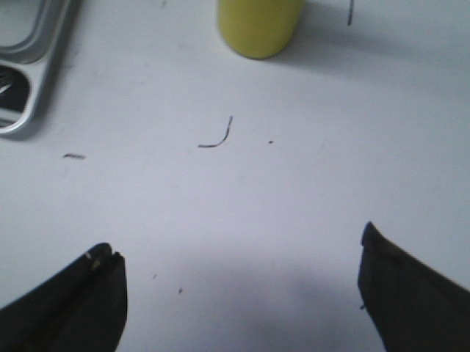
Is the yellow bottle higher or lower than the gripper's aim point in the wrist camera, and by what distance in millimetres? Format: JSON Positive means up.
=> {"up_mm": 74}
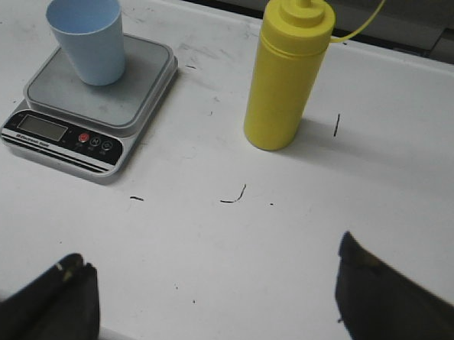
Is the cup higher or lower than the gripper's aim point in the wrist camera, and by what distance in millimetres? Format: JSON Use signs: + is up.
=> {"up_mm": 77}
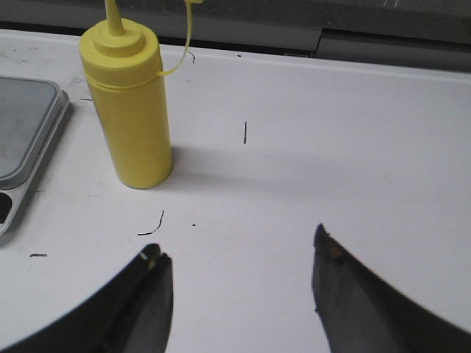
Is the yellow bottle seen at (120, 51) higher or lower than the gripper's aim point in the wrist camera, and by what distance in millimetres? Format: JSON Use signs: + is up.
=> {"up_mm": 57}
